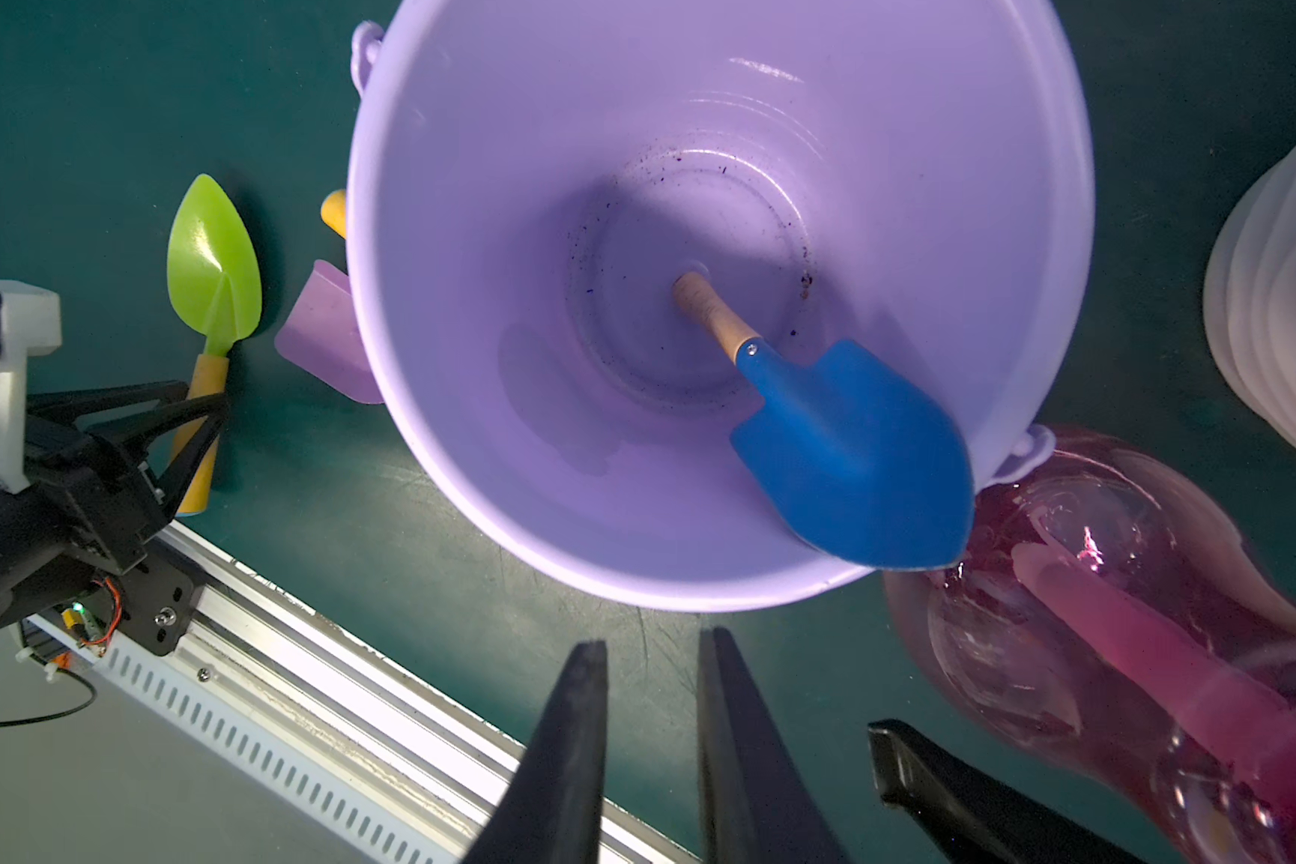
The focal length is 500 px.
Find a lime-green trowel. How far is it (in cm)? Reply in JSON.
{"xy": [216, 288], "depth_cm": 33.9}
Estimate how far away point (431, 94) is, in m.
0.156
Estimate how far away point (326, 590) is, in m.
0.369
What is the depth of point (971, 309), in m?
0.163
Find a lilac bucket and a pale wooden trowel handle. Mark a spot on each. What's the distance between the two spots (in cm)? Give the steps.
Lilac bucket: pixel (819, 131), depth ≈ 23.9 cm
Pale wooden trowel handle: pixel (695, 294), depth ≈ 28.0 cm
Difference in the image plane ≈ 8.4 cm
Depth difference = 28.0 - 23.9 = 4.1 cm
Distance = √(difference in the image plane² + depth difference²) = √(8.4² + 4.1²) = 9.3 cm
